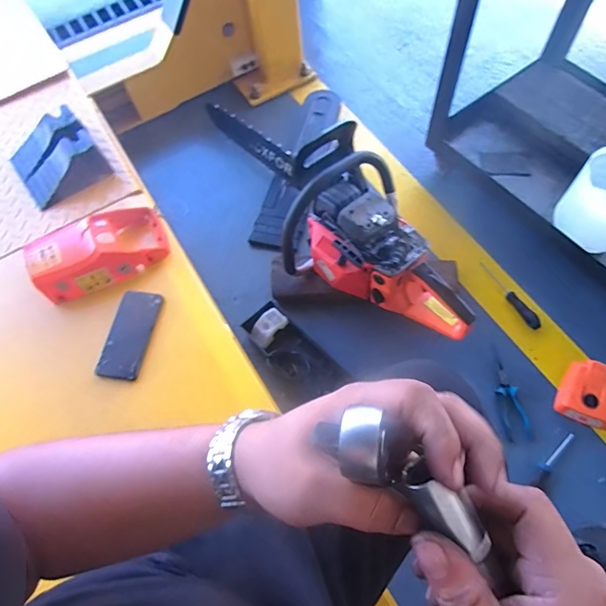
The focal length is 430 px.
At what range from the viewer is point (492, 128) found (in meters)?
1.068

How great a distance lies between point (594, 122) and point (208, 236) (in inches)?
39.33

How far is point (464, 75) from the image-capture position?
123.6cm

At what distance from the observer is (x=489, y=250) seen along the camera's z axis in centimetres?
112.8

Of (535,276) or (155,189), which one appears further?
(155,189)

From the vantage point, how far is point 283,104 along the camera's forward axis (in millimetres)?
1285

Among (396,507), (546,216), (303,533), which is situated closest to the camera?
(396,507)

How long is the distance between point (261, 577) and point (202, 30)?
49.53 inches

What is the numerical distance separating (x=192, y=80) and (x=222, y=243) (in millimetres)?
509

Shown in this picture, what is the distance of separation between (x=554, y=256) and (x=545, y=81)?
449mm

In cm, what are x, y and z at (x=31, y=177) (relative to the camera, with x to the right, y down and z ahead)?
(-58.4, -26.9, 97.0)

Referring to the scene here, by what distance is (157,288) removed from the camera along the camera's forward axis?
2.713ft

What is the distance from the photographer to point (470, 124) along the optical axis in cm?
107.1

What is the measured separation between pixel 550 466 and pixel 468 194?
67.8cm

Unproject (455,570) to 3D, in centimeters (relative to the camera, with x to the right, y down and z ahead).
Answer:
(6.9, 12.0, 18.3)

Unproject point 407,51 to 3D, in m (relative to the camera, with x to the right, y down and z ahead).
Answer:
(0.315, -0.751, 1.309)

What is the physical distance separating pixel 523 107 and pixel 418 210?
370mm

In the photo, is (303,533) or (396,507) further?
(303,533)

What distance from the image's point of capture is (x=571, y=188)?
2.875 feet

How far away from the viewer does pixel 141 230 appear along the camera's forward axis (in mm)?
900

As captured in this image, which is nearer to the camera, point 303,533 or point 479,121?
point 303,533

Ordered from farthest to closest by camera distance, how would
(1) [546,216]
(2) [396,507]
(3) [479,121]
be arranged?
(3) [479,121], (1) [546,216], (2) [396,507]

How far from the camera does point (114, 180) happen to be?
0.948 meters
